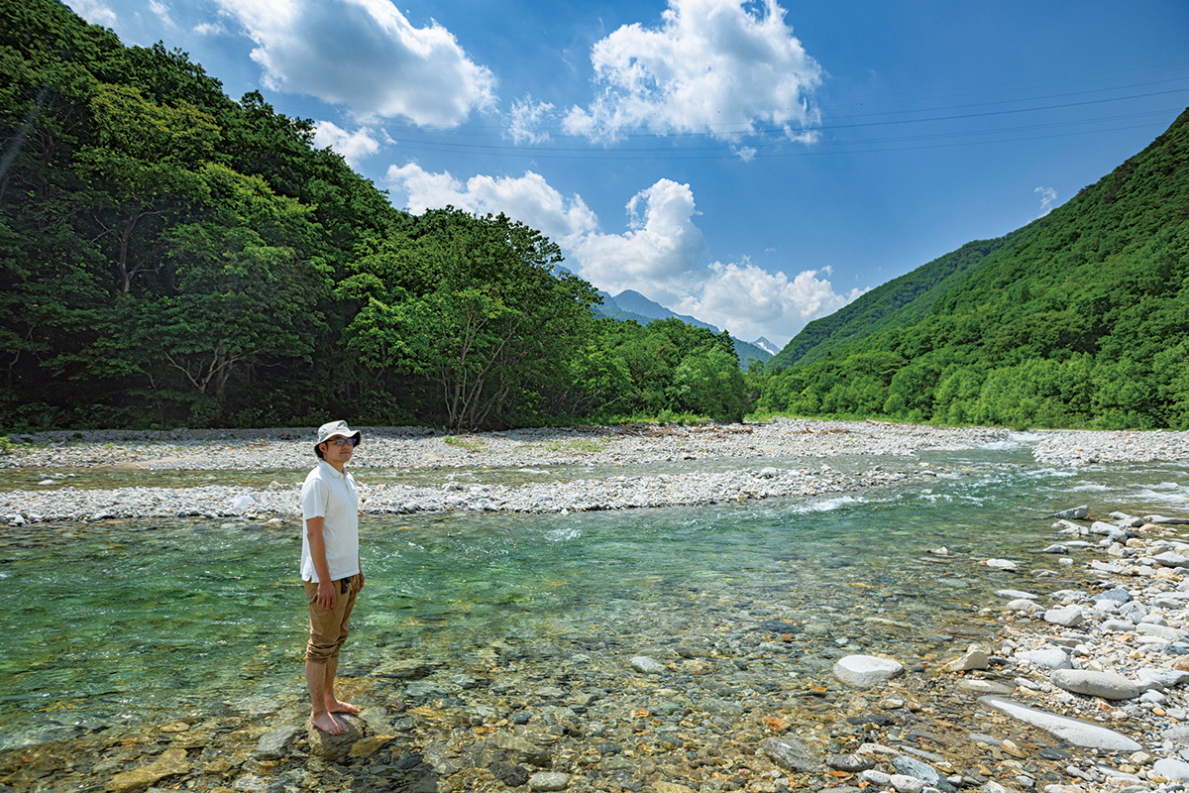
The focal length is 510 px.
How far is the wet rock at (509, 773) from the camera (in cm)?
302.3
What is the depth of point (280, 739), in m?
3.23
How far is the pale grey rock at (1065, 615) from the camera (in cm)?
506.6
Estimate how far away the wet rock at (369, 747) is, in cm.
324.4
